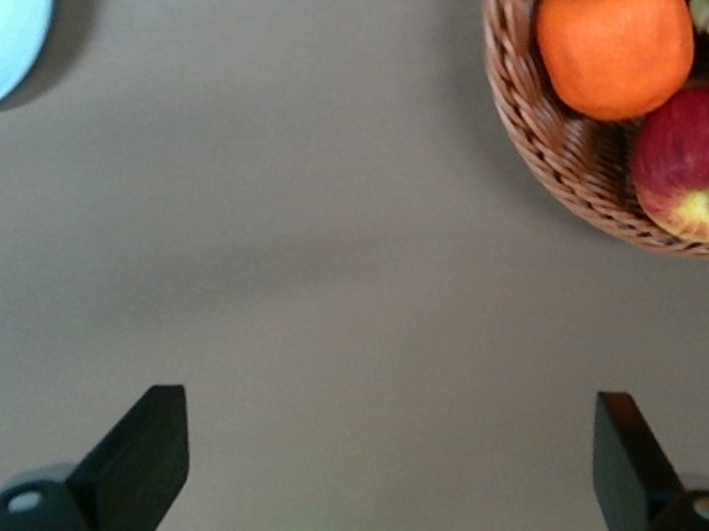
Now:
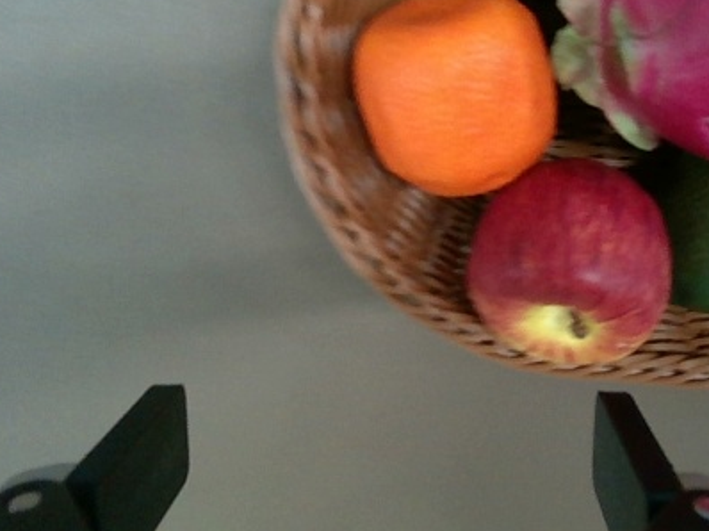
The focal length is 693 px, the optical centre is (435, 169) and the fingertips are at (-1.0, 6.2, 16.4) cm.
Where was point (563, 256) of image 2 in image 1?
out of view
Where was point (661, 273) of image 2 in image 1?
out of view
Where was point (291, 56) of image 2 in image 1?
[496, 20]
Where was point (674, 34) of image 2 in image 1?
out of view
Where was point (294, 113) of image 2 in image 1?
[498, 64]
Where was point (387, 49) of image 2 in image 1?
[572, 9]
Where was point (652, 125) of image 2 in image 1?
out of view
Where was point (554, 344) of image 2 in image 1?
[705, 224]
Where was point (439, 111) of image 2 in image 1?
[615, 51]
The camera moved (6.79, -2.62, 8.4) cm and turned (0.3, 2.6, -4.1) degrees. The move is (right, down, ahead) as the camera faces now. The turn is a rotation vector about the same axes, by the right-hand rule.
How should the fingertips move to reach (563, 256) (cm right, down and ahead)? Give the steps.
Same point in image 1: out of view, so can't triangulate
Depth by eye ~ 22.2 cm
Right of the camera = (x - centre x) * depth / focal length = (563 - 435) * 22.2 / 693 = 4.1 cm
Down from the camera = (y - centre y) * depth / focal length = (256 - 169) * 22.2 / 693 = 2.8 cm
From the fingertips = (right, down, depth) - fingertips = (4.1, 2.8, 22.2) - (-1.0, 6.2, 16.4) = (5.1, -3.4, 5.8) cm
If I closed now, would that point be between the fingertips? no
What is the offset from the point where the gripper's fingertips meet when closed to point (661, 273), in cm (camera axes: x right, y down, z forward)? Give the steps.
Same point in image 1: out of view, so can't triangulate
Depth by eye ~ 23.2 cm
Right of the camera = (x - centre x) * depth / focal length = (661 - 435) * 23.2 / 693 = 7.6 cm
Down from the camera = (y - centre y) * depth / focal length = (273 - 169) * 23.2 / 693 = 3.5 cm
From the fingertips = (right, down, depth) - fingertips = (7.6, 3.5, 23.2) - (-1.0, 6.2, 16.4) = (8.6, -2.7, 6.8) cm
If I closed now, would that point be between the fingertips? no
